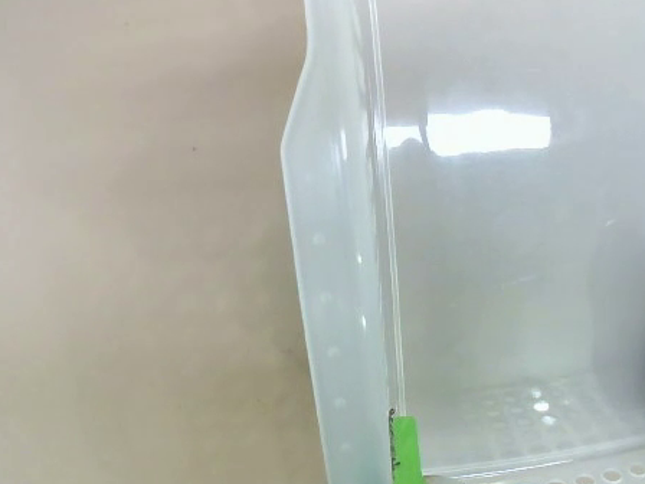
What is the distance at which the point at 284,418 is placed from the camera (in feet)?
0.634

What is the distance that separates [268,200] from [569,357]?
0.389ft

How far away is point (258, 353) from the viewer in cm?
18.8

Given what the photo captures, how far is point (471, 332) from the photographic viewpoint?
0.552ft

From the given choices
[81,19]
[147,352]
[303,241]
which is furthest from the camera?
[147,352]

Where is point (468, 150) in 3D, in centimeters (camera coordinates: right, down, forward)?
(4.4, -2.8, 15.4)

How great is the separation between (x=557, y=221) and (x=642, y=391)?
0.080 m

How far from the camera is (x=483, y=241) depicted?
159mm

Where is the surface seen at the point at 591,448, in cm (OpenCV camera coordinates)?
(10.6, 8.1, 17.6)

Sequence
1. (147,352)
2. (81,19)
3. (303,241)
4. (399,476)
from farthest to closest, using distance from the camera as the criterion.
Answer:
1. (147,352)
2. (81,19)
3. (399,476)
4. (303,241)

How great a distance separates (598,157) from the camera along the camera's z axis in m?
0.150

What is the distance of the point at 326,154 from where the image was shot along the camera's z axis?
0.077m

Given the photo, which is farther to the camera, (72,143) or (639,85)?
(72,143)

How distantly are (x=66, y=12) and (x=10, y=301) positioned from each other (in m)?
0.120

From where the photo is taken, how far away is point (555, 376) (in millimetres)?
170

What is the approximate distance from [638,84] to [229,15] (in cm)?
13.5

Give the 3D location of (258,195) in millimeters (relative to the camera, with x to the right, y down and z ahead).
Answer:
(-22, -16, 174)

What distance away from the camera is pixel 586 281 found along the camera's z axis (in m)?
0.161

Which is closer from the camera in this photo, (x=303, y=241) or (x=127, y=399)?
(x=303, y=241)

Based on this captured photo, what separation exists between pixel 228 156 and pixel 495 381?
12.1 centimetres

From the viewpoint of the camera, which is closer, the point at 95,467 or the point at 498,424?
the point at 498,424

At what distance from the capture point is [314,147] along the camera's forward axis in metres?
0.076

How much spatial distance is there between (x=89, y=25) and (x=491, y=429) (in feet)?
0.690
